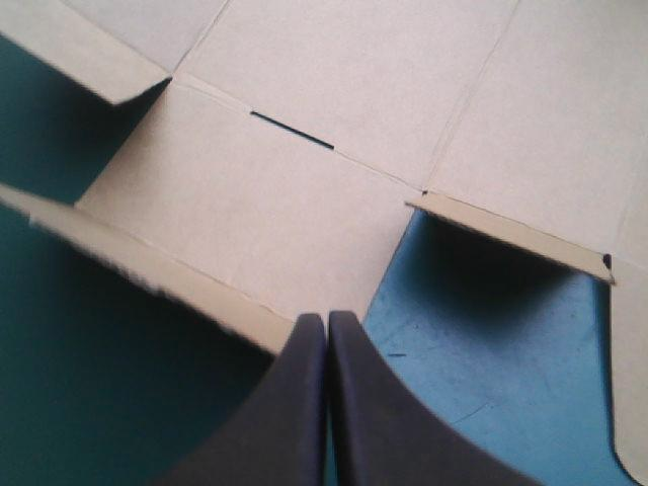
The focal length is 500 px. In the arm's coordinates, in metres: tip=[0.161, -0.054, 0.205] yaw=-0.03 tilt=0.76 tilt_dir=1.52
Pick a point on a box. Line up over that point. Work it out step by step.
Box: at (305, 224)
Going straight down, the gripper lands at: (323, 392)
Error right in the picture: about -0.008 m
Error up in the picture: about 0.091 m
Picture right, in the arm's axes = (cos(yaw), sin(yaw)) = (cos(-0.03), sin(-0.03)) = (1.000, -0.030)
Picture up, in the arm's axes = (-sin(yaw), cos(yaw)) = (0.030, 1.000)
Move = error right * picture right + error up * picture up = -0.008 * (1.000, -0.030) + 0.091 * (0.030, 1.000) = (-0.005, 0.091) m
Goal = tip + move = (0.161, -0.054) + (-0.005, 0.091) = (0.156, 0.037) m
Length of the move = sqrt((-0.005)^2 + 0.091^2) = 0.091 m
Lined up already (within 0.02 m)? 0.091 >= 0.02, so no
